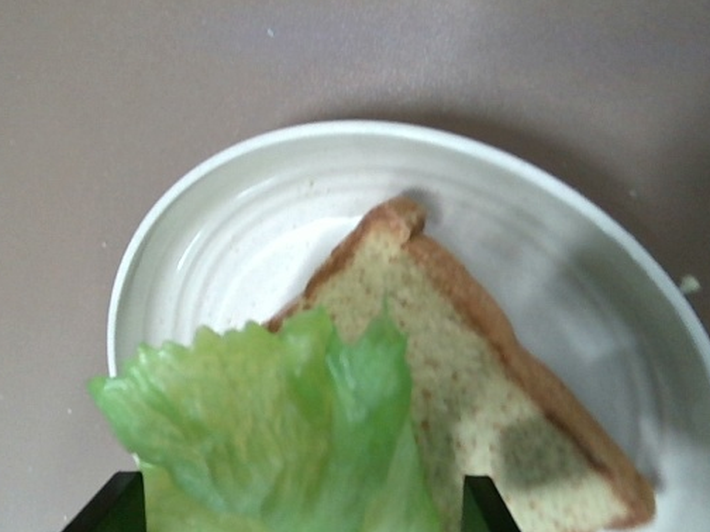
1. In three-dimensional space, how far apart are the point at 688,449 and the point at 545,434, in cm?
3.6 centimetres.
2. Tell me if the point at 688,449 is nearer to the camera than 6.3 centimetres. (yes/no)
No.
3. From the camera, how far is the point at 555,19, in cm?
13.9 centimetres.
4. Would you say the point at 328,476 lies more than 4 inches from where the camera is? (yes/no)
Yes.
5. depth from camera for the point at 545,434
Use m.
0.152 metres.
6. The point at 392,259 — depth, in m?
0.152 metres.
